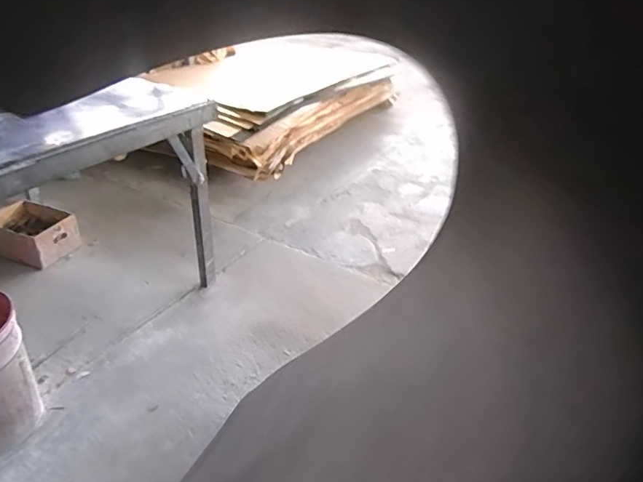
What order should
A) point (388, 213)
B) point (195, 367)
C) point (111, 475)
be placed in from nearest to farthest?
point (111, 475) → point (195, 367) → point (388, 213)

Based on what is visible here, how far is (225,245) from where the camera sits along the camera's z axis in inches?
86.60

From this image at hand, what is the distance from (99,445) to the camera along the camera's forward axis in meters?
1.30

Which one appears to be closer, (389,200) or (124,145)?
(124,145)

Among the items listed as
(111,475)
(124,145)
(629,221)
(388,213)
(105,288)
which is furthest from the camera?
(388,213)

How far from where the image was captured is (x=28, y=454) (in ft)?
4.12

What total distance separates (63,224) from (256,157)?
3.342 ft

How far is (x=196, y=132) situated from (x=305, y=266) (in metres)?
0.80

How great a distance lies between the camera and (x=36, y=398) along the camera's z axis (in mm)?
1360

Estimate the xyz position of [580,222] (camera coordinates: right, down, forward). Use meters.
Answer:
(0.420, -0.029, 0.843)

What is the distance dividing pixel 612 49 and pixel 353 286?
1.40 m

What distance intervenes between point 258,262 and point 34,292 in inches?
36.00

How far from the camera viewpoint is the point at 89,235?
2.19 m

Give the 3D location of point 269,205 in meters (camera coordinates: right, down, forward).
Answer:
(-0.297, -0.196, 2.701)

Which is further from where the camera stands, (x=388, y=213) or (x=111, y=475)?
(x=388, y=213)

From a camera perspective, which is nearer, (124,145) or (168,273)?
(124,145)

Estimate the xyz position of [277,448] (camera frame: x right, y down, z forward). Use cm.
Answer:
(-8.3, 39.2, 89.4)

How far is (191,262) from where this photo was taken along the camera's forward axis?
2.12 m

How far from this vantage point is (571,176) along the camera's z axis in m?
0.86

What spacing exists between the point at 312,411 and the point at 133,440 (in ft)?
2.14

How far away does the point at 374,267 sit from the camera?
226.3cm

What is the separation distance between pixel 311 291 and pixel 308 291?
12mm

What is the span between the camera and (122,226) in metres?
2.30
